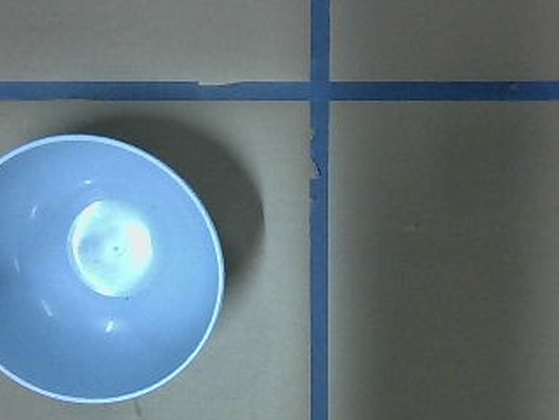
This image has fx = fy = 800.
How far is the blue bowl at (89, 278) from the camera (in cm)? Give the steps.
True size ≈ 13.4 cm
Edge pixels: (85, 136), (85, 401)
Size in the image = 401 − 136 = 265 px
Distance = focal length × true size ÷ size in the image = 800 × 13.4 ÷ 265 = 40.5 cm
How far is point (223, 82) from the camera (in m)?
0.42
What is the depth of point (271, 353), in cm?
45.9
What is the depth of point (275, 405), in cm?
46.6
